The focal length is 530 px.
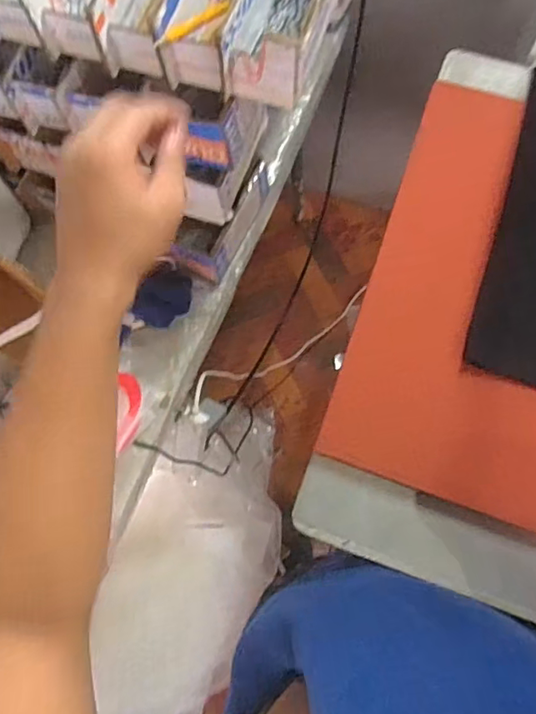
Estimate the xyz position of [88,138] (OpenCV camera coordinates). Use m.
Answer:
(-0.105, -0.129, 0.310)

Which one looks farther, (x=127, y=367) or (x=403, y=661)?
(x=127, y=367)

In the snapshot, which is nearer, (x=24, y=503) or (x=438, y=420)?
(x=24, y=503)

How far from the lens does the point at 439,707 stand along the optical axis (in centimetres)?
30.6

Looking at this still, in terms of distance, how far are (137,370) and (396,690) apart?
0.460 metres

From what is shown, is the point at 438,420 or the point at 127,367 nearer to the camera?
the point at 438,420

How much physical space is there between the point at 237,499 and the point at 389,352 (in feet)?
1.774

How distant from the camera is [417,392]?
0.528m

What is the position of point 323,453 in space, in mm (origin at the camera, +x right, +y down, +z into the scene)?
(54, 92, 517)

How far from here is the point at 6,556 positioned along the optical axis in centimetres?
31.4

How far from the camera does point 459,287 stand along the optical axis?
53.1cm

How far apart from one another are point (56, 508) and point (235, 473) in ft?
2.124

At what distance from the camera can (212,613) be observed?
911 mm

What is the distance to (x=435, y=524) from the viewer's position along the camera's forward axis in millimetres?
501

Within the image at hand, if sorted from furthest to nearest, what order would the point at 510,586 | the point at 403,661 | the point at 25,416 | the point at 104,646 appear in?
the point at 104,646
the point at 510,586
the point at 403,661
the point at 25,416

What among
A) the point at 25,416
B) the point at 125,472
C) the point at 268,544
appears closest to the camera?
the point at 25,416

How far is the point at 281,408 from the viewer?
1.439 metres

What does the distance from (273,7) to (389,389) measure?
1.289 feet

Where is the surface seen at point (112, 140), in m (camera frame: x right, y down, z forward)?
(-0.092, -0.130, 0.314)

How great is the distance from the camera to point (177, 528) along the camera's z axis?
96.8 centimetres

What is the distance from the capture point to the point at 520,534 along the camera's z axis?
19.51 inches

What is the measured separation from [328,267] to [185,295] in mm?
999

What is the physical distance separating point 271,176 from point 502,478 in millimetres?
494
